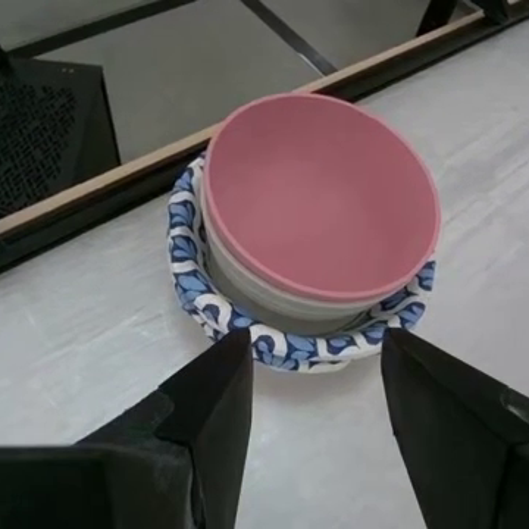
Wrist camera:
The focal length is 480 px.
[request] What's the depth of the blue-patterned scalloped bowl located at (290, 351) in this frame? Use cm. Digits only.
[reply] 27.8
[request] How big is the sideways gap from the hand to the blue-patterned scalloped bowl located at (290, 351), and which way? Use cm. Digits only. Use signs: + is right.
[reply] -0.1
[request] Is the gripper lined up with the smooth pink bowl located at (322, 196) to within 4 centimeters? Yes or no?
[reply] yes
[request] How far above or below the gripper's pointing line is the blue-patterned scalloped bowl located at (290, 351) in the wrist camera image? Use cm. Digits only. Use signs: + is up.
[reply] -8.6
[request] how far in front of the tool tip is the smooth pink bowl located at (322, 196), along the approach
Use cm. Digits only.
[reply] 22.3
